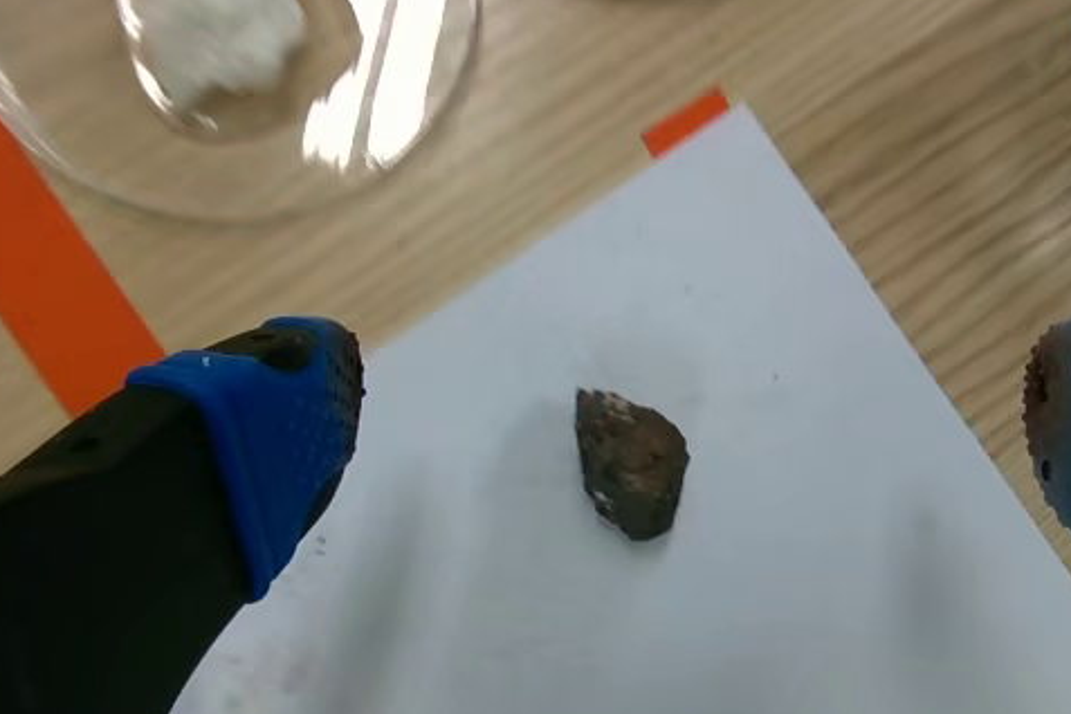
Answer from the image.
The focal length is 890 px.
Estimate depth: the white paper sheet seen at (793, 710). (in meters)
0.169 m.
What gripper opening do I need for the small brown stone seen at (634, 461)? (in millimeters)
18 mm.
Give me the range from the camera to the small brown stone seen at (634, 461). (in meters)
0.149 m.
